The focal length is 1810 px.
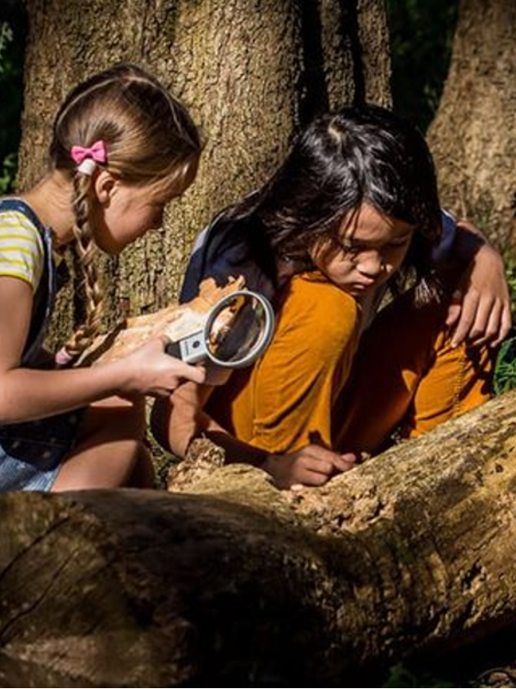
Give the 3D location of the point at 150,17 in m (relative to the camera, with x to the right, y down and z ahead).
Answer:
(-0.32, -0.96, 5.35)

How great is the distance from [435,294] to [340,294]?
40 cm

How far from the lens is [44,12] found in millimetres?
5516

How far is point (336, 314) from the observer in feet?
15.2

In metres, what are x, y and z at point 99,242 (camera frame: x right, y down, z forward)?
(-0.39, -0.25, 4.40)

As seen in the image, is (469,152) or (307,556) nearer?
(307,556)

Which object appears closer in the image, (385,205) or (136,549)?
(136,549)

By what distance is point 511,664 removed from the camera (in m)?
4.18

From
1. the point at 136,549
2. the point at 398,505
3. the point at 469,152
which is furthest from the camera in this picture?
the point at 469,152

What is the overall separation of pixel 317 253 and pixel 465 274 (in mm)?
565

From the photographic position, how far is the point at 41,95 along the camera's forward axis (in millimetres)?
5500

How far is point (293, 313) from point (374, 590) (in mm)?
1128

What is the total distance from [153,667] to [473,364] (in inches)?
78.6

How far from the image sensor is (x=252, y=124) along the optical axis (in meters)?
5.41

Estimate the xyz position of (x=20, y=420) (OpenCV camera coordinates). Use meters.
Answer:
(-0.55, 0.18, 4.22)

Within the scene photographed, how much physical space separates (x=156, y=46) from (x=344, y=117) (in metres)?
0.84

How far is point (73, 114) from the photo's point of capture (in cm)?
436

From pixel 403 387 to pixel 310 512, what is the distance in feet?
4.20

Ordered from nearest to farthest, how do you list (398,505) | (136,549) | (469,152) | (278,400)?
(136,549)
(398,505)
(278,400)
(469,152)

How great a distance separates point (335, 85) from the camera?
5.59 metres

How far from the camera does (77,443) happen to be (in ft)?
14.7

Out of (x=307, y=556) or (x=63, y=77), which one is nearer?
(x=307, y=556)

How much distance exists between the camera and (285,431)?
4727 millimetres
